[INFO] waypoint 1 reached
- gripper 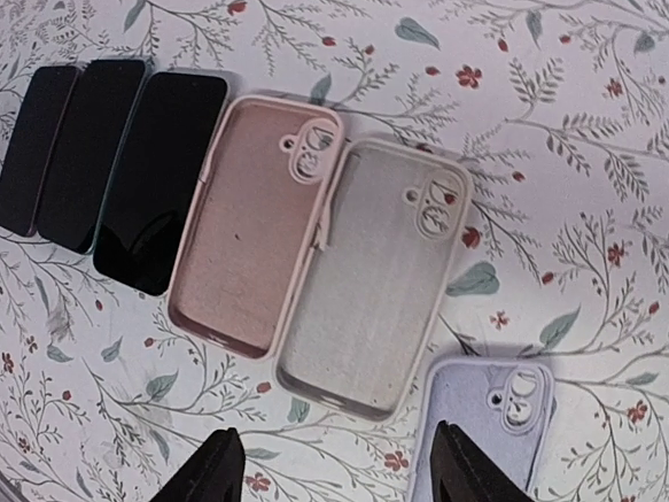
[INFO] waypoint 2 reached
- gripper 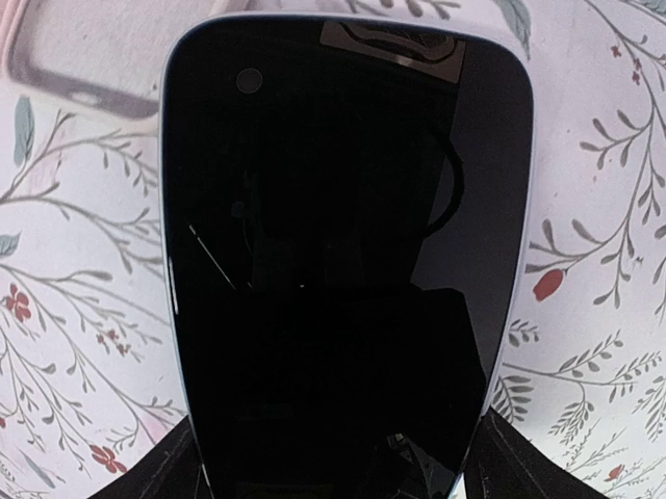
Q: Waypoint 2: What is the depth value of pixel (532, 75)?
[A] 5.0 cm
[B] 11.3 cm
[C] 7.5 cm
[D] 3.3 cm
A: [C] 7.5 cm
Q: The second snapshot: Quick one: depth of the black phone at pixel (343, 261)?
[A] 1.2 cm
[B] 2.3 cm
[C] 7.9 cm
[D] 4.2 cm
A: [C] 7.9 cm
